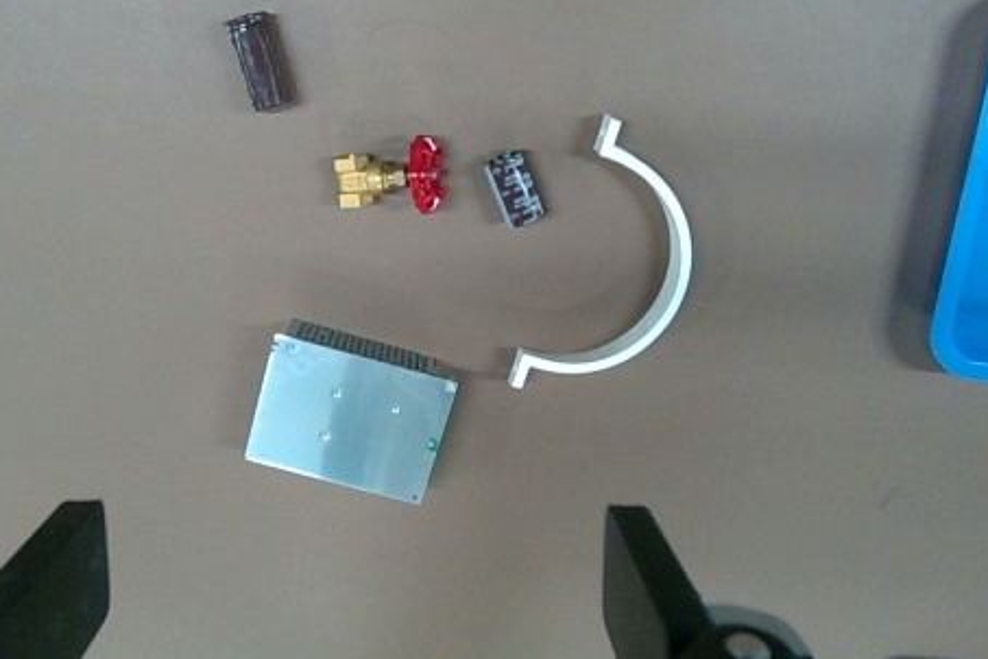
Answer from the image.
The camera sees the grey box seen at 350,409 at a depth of 58.6 cm.
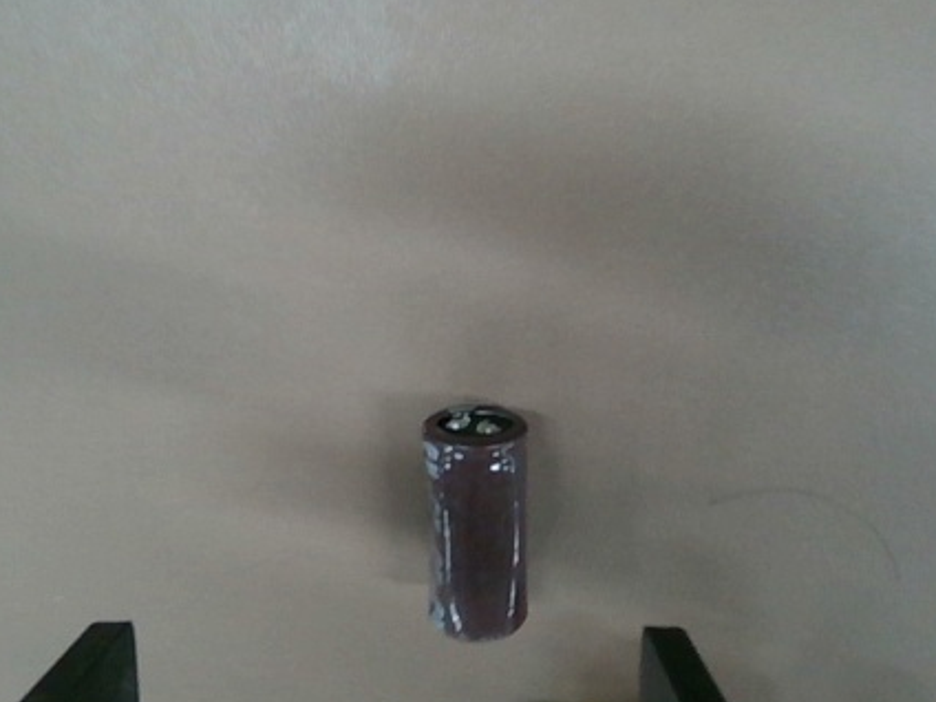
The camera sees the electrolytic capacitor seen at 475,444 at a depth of 22.9 cm.
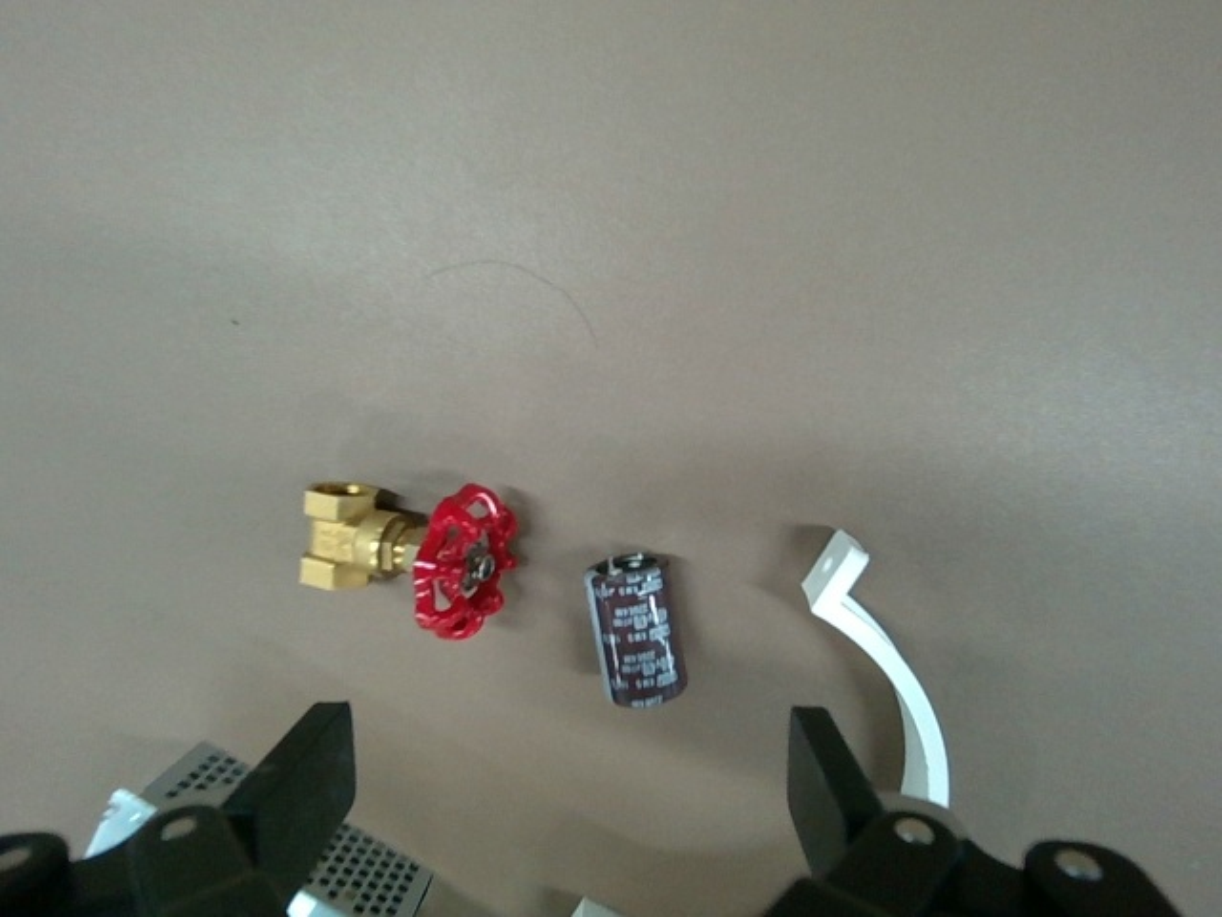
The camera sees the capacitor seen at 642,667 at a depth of 24.6 cm.
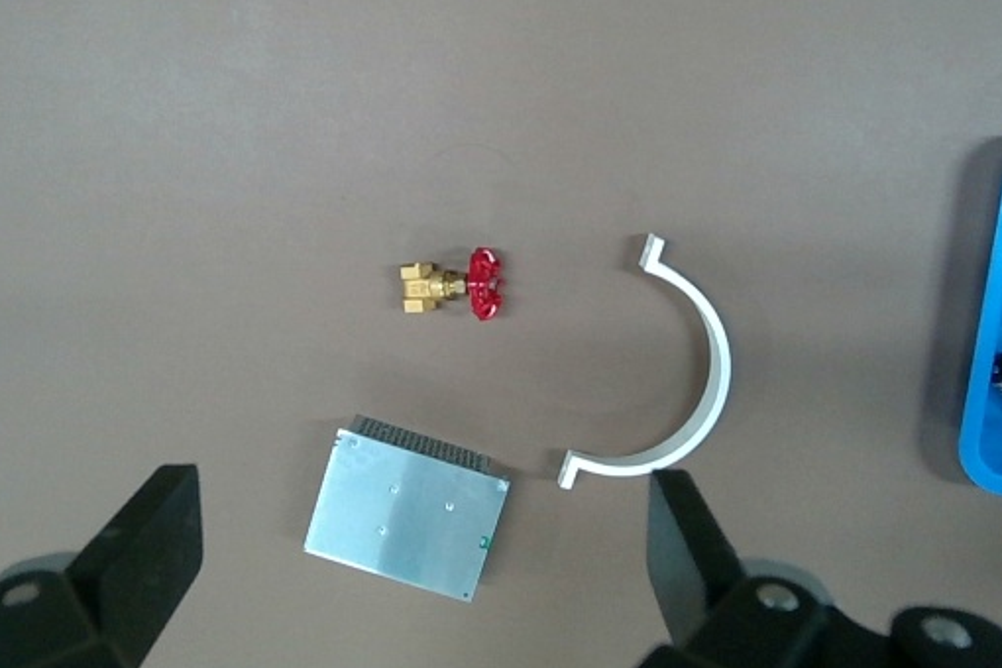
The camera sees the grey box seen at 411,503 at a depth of 55.1 cm.
